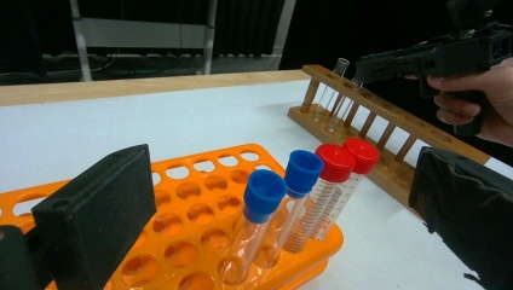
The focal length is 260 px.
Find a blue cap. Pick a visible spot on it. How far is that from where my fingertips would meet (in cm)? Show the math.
Where the fingertips would meet: pixel (278, 163), depth ≈ 11.4 cm
Blue cap: pixel (266, 187), depth ≈ 10.8 cm
Forward = object depth − fingertip depth = 10.8 − 11.4 = -0.6 cm
Right of the fingertips ≈ -0.5 cm
Down from the fingertips ≈ 1.0 cm
Total distance = √(forward² + right² + down²) = √((-0.6)² + (-0.5)² + 1.0²) = 1.3 cm
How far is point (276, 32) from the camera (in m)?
2.583
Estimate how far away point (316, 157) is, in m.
0.127
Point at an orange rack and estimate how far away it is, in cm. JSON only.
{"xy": [173, 259], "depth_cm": 15.4}
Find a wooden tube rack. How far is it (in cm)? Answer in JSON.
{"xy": [391, 174], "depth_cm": 32.6}
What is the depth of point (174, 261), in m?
0.152
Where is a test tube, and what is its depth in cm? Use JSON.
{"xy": [305, 166], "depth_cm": 12.3}
